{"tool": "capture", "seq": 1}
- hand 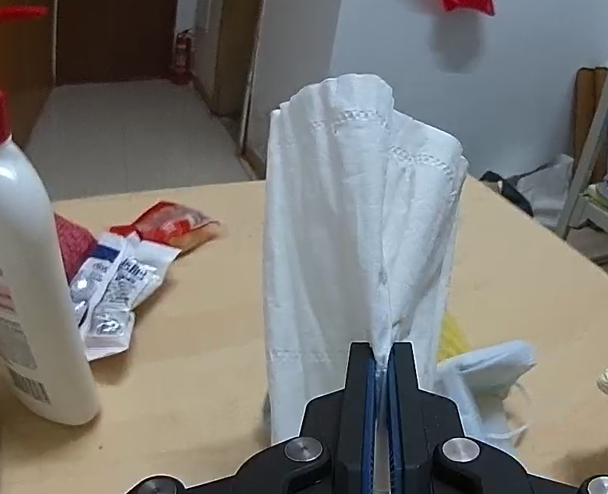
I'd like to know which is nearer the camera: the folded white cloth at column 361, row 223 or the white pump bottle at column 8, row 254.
the folded white cloth

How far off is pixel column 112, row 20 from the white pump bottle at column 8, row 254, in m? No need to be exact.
approximately 3.9 m

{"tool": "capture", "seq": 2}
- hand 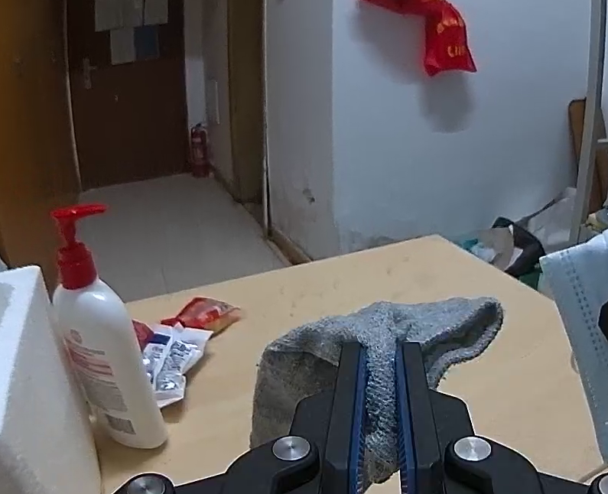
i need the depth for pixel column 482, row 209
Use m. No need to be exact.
approximately 2.1 m

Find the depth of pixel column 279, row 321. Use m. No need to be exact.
approximately 0.5 m

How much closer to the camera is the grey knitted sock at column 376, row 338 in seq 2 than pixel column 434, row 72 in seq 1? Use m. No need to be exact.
1.5 m

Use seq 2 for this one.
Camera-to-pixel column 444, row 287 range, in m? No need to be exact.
approximately 0.6 m

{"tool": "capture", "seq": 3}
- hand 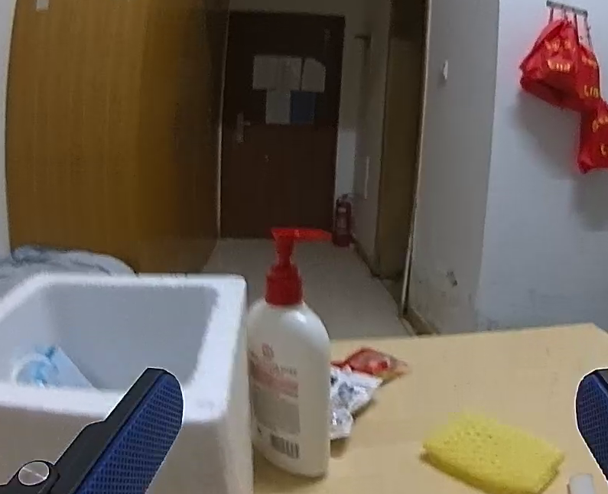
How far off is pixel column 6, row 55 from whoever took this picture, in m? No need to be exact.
approximately 1.4 m

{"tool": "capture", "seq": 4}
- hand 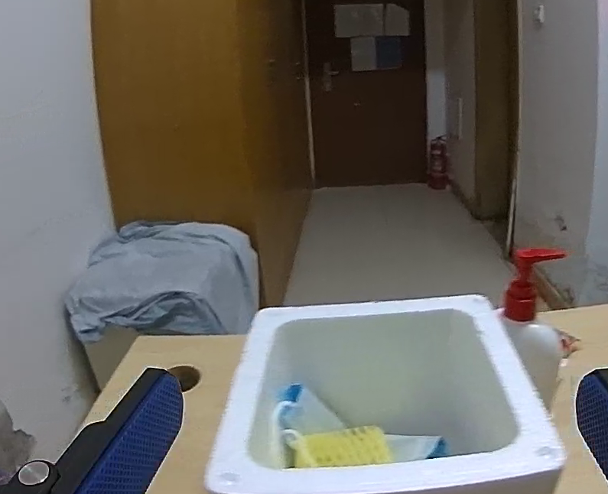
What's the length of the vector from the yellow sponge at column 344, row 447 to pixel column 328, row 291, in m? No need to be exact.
approximately 2.1 m

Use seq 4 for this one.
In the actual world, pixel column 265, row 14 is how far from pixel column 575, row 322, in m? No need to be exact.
approximately 2.0 m

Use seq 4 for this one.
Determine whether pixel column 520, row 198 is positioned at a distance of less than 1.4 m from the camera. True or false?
false

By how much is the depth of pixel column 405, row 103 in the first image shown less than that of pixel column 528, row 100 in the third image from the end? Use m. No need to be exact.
0.3 m

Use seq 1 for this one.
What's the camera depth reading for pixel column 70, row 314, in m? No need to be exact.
approximately 0.2 m

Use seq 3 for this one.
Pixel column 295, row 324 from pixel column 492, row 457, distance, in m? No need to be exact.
approximately 0.2 m

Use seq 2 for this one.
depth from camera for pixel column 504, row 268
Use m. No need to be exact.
approximately 1.9 m

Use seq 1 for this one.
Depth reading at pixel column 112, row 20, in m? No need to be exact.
approximately 3.3 m

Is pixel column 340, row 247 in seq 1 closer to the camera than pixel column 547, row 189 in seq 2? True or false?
true

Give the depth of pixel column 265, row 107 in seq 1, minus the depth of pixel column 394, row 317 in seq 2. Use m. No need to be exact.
2.0 m

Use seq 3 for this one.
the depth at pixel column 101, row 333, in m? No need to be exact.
approximately 0.3 m

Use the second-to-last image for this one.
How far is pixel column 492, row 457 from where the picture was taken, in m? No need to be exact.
approximately 0.3 m

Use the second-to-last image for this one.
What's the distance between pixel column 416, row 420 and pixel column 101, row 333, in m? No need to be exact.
approximately 0.3 m

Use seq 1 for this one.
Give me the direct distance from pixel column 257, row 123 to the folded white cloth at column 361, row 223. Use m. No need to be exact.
approximately 2.2 m

